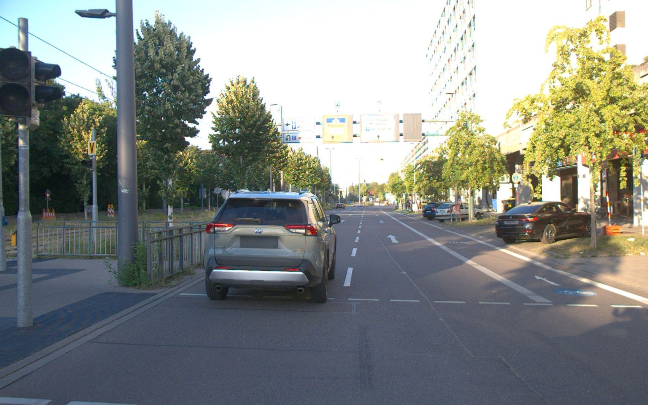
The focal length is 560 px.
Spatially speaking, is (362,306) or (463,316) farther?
(362,306)

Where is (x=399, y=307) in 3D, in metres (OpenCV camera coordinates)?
(1.19, 1.56, 8.82)

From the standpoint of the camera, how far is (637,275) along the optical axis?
12.4 meters

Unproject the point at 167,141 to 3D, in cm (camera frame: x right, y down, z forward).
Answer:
(-480, -178, 1733)

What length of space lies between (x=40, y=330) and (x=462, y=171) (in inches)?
1280

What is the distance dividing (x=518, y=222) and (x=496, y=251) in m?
1.94

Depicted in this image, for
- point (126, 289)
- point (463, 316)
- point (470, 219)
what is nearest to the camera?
point (463, 316)

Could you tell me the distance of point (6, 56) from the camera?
635cm

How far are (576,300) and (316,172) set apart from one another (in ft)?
223

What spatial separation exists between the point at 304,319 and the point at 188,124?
34.7 ft

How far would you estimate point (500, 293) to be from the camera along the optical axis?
10.3 m

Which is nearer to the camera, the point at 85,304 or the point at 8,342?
the point at 8,342

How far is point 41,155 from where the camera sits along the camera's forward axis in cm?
5126

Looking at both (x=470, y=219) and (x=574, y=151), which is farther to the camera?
(x=470, y=219)

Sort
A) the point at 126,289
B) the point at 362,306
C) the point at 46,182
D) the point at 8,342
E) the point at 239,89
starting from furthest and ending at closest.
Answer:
the point at 46,182, the point at 239,89, the point at 126,289, the point at 362,306, the point at 8,342

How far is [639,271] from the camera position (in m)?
12.9

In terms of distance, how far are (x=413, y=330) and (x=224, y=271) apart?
2.57 metres

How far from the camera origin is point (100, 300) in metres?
9.10

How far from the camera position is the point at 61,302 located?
8789mm

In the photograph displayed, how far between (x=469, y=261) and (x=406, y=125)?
24.9 meters

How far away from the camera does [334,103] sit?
4055 centimetres

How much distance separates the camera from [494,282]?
38.2 ft

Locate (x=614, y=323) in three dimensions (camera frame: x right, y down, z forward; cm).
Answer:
(404, 160, 783)
